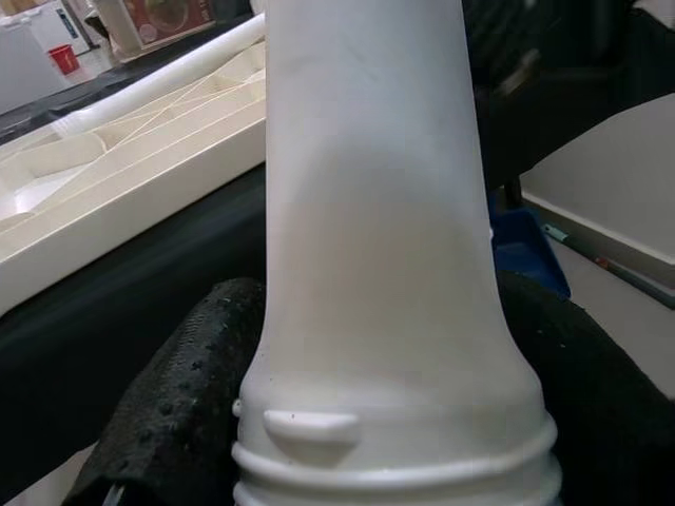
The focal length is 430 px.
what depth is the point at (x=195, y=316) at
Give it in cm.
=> 7.1 cm
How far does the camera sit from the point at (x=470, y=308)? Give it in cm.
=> 6.1 cm
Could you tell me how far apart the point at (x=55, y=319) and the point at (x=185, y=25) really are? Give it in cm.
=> 88.4 cm
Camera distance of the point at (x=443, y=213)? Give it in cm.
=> 6.0 cm
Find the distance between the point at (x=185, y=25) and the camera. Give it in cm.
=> 95.0 cm
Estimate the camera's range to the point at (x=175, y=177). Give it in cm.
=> 33.4 cm
